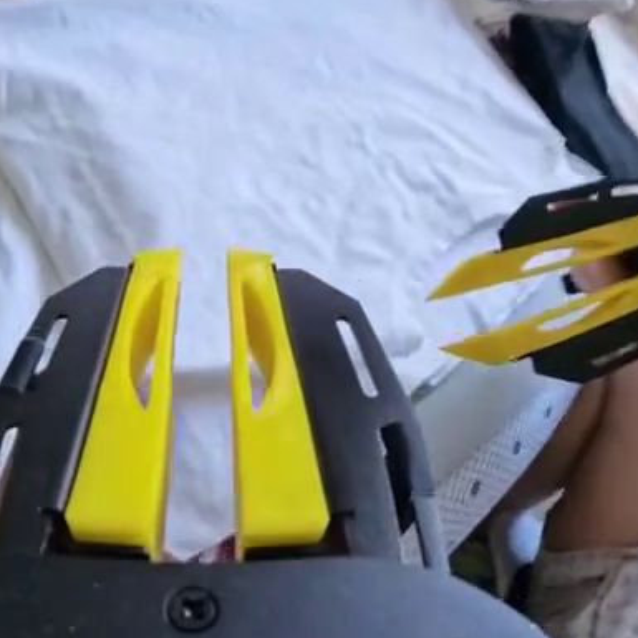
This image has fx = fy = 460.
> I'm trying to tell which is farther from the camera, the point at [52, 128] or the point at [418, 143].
point at [418, 143]
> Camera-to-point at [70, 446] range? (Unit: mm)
68
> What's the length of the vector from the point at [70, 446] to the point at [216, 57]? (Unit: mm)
386
